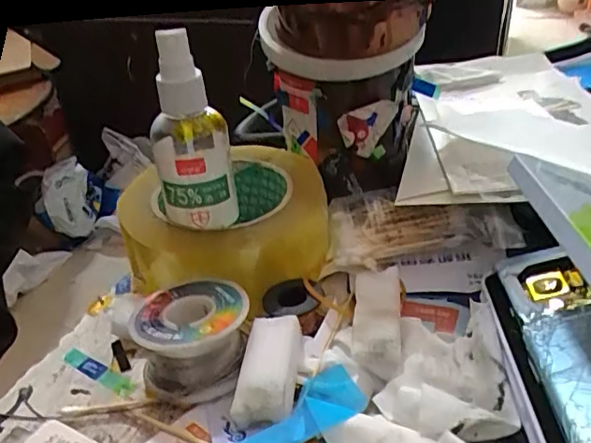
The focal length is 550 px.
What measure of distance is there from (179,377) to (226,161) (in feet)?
0.351

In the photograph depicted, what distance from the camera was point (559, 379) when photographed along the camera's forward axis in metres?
0.189

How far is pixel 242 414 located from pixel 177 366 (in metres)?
0.040

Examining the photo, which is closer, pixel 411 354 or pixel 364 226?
pixel 411 354

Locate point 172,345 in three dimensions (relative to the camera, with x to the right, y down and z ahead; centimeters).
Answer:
(-5.2, 5.2, 23.3)

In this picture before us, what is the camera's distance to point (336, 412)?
224mm

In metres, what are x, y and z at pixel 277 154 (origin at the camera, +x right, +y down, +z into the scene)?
(-0.012, -0.044, 0.362)

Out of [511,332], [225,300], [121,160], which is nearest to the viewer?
[511,332]

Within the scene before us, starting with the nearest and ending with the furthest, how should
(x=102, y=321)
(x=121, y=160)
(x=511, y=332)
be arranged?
1. (x=511, y=332)
2. (x=102, y=321)
3. (x=121, y=160)

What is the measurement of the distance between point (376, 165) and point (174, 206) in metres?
0.139

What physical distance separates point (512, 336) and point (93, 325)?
21.0 centimetres

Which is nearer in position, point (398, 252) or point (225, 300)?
point (225, 300)

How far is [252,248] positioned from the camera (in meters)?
0.270

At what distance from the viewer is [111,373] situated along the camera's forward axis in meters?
0.270

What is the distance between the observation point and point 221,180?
0.285m

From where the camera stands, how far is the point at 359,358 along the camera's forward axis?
241 mm

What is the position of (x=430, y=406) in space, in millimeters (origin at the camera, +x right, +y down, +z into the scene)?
(51, 69, 207)

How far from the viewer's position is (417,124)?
36.7 cm

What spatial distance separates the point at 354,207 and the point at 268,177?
58 millimetres

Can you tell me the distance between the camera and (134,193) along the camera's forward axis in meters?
0.300

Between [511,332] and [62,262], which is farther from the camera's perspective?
[62,262]

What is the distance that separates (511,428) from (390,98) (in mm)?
197

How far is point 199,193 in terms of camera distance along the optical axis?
28.1cm
